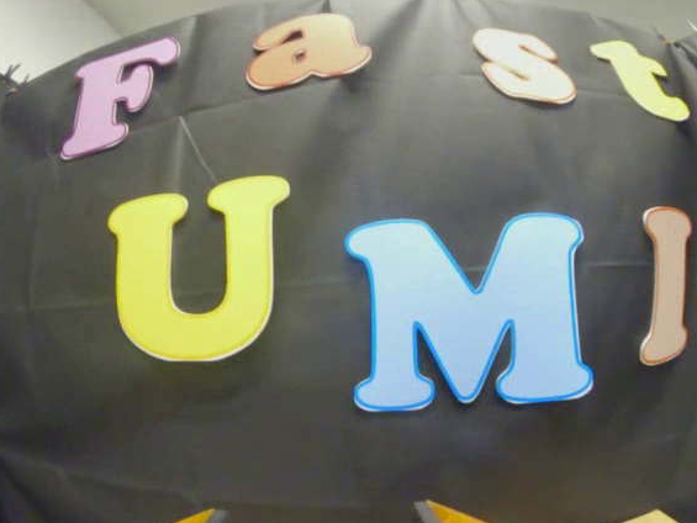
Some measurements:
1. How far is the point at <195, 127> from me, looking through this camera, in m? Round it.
0.67 meters.
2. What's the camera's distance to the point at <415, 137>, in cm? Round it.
61 centimeters.
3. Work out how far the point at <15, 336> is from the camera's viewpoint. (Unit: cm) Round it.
59 centimeters.
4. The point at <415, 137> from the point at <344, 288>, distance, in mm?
301 millimeters.
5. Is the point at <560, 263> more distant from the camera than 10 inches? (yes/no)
Yes.
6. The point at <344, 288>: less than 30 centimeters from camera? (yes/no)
No.
